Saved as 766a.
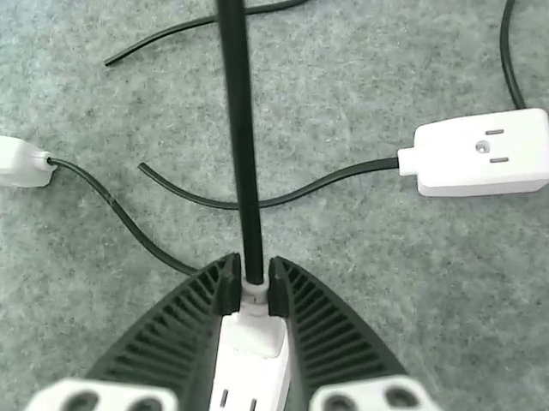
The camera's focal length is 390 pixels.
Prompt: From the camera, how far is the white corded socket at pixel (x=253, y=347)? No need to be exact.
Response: 0.14 meters

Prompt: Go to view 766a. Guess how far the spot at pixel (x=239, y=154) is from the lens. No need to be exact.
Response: 0.10 meters

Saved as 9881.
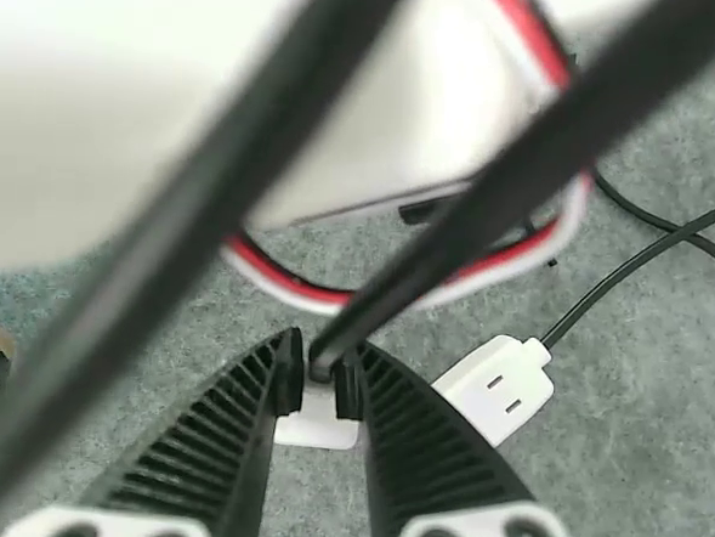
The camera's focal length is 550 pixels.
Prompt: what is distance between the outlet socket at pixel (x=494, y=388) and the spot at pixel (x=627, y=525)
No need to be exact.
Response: 0.09 meters

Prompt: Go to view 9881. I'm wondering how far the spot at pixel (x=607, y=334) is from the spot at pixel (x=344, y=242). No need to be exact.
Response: 0.12 meters

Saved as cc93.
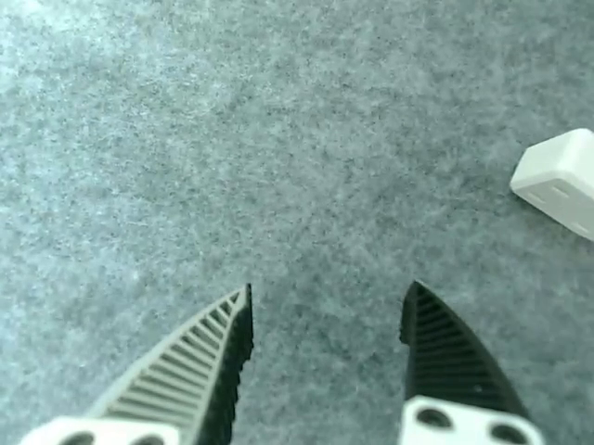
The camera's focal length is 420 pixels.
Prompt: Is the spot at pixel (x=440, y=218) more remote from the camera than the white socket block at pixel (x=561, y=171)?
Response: Yes

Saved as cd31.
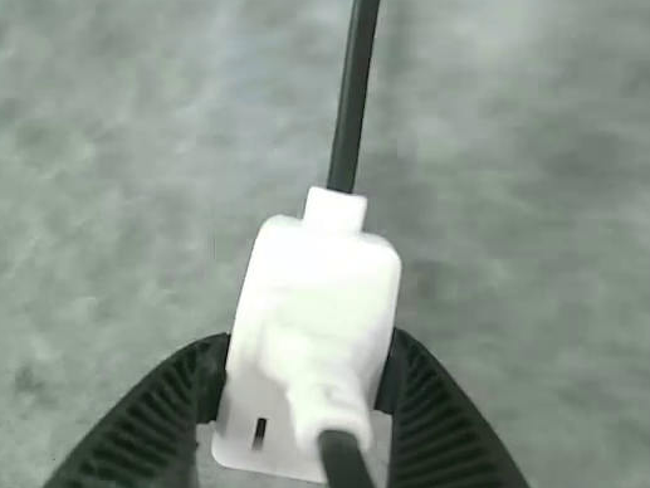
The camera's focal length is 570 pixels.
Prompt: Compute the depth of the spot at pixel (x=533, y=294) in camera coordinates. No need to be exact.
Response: 0.14 meters

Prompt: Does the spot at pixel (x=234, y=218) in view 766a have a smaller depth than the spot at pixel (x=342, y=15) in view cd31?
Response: No

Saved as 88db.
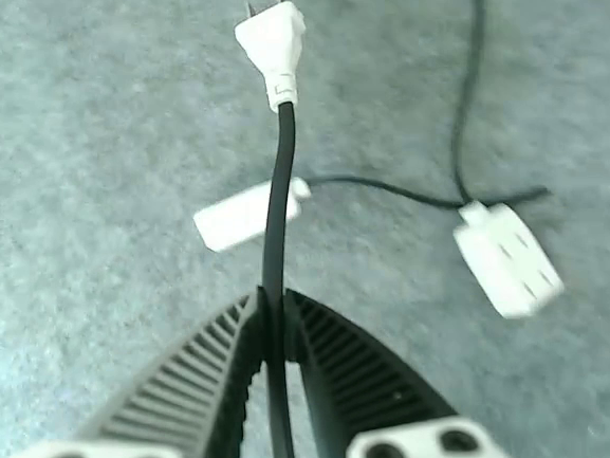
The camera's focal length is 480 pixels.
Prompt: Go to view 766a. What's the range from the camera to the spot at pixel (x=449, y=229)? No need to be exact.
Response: 0.17 meters

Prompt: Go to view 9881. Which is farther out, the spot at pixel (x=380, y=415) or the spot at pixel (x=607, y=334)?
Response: The spot at pixel (x=607, y=334)

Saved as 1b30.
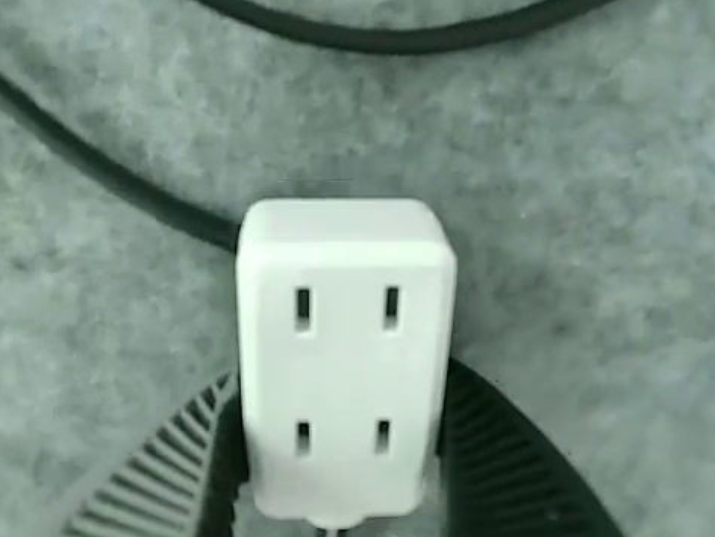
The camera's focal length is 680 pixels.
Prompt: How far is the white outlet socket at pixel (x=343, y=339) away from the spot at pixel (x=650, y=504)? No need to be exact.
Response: 0.08 meters

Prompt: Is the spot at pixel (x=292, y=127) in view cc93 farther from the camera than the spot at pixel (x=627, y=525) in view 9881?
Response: No

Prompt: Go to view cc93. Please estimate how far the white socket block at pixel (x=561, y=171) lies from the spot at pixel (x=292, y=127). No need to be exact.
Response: 0.10 meters

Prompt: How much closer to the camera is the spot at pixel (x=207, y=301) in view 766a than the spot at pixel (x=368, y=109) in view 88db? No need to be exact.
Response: 0.15 meters

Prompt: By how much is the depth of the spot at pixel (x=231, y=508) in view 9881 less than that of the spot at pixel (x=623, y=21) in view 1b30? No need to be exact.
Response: 0.03 meters

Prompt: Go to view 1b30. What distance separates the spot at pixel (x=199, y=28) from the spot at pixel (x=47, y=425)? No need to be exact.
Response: 0.07 meters

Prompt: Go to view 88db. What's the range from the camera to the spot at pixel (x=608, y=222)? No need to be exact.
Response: 0.24 meters

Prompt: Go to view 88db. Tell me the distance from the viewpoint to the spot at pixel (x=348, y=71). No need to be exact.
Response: 0.26 meters

